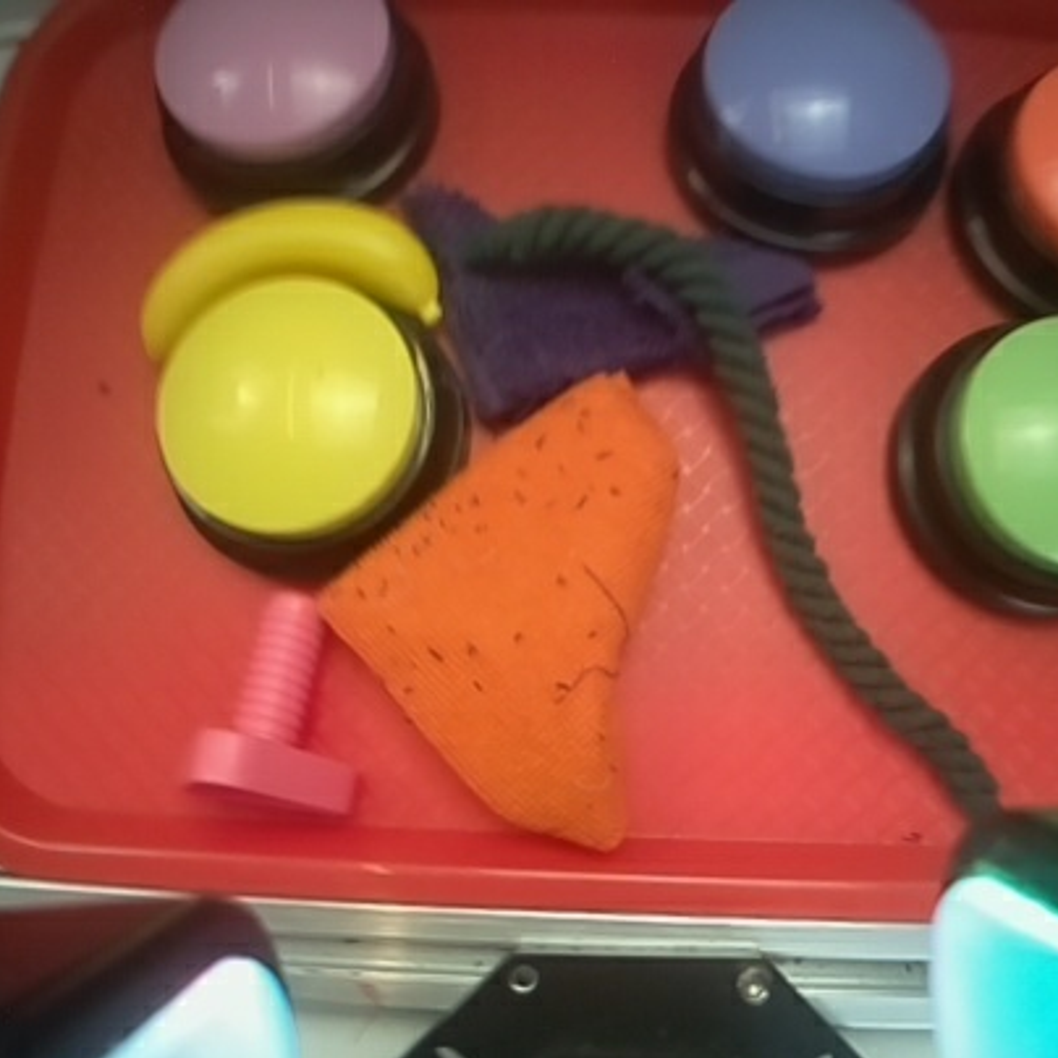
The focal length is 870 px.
Looking from the pink button at [263, 79] in the image, is the yellow button at [291, 391] up or down? Answer: down
Which way must the yellow button at [291, 391] move to be centred horizontally in the photo, right or left? Answer: right
Please say whether the yellow button at [291, 391] is narrow enough for gripper fingers that open to 0.049m. Answer: no
